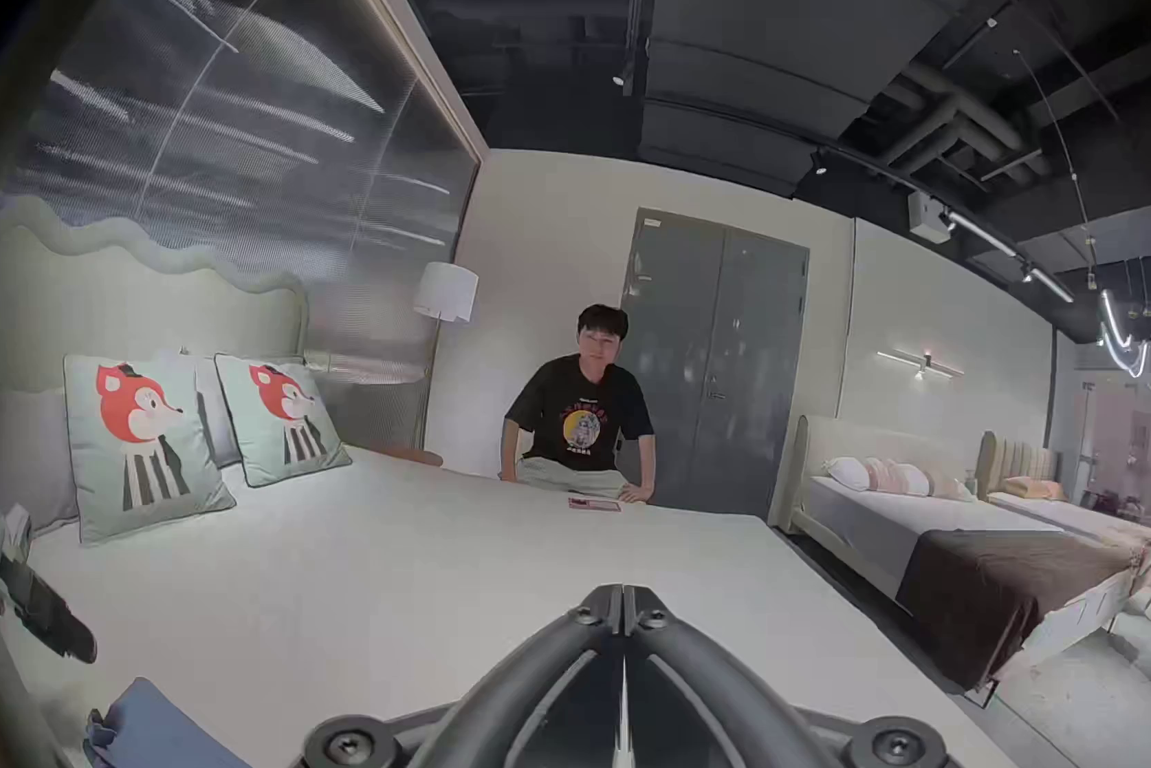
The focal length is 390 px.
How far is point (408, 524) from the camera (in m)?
0.779
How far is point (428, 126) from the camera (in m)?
1.808
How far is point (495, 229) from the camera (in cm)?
270.9
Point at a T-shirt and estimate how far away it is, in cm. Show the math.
Location: (572, 415)
Edges: (519, 396), (653, 433)
Apparent size = √((653 - 519)² + (433 - 396)²) = 139 px
Physical size ≈ 60.8 cm
Depth = focal length × physical size / apparent size = 390 × 60.8 / 139 = 170.6 cm
